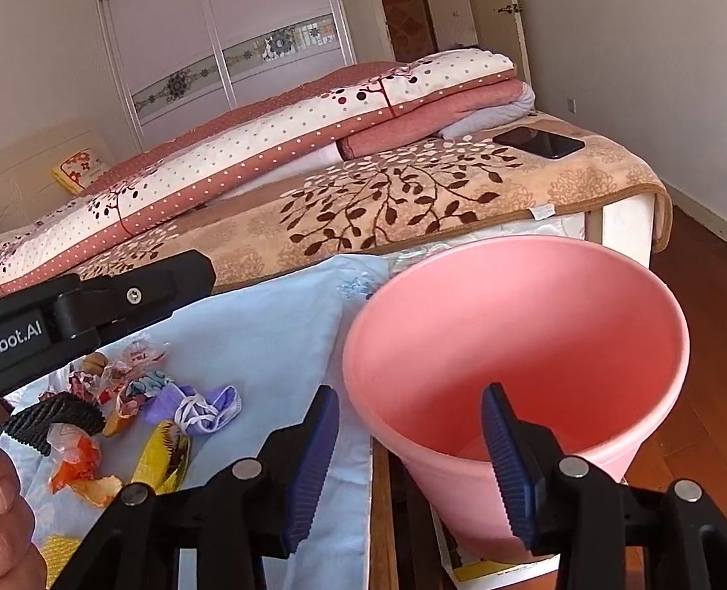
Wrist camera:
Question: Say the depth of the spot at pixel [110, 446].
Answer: Its depth is about 29.1 cm.

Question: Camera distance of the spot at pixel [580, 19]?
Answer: Maybe 138.1 cm.

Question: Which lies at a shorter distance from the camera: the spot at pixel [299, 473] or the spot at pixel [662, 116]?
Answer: Looks like the spot at pixel [299, 473].

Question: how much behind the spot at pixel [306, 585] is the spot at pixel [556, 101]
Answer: Looks like 185.4 cm.

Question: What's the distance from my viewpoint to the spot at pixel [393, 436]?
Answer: 18.7 cm, roughly.

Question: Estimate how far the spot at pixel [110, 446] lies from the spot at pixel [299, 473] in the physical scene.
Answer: Straight line: 32.0 cm.

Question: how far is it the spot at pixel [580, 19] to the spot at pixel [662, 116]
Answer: ~73.5 cm

